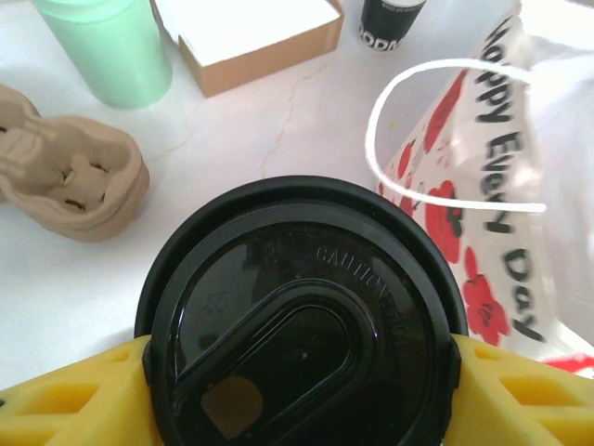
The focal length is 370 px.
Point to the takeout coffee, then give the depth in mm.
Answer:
(297, 307), 92 mm

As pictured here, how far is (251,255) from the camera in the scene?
0.095 meters

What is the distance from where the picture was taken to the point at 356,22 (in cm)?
55.0

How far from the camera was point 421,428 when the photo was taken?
0.087m

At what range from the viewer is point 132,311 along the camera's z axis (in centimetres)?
38.6

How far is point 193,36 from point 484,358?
48.9 centimetres

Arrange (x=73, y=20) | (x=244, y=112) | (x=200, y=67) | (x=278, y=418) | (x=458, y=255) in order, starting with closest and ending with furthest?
(x=278, y=418) < (x=458, y=255) < (x=73, y=20) < (x=200, y=67) < (x=244, y=112)

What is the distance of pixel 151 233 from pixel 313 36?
326 millimetres

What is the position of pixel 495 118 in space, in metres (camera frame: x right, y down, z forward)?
(0.106, -0.056, 0.195)

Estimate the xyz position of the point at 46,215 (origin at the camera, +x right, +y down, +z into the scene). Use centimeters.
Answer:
(-22.0, -0.6, 31.7)

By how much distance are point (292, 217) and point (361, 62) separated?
0.499 meters

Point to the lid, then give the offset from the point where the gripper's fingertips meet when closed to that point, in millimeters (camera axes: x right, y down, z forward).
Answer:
(371, 269), offset (18, -23, 1)

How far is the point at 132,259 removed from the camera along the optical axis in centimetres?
40.4

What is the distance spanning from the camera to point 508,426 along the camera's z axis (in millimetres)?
61

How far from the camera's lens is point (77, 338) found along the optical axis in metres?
0.373

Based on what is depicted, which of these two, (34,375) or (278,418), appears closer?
(278,418)

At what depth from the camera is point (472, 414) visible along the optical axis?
0.241 ft

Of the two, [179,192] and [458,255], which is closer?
[458,255]

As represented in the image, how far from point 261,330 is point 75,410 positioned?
0.135ft
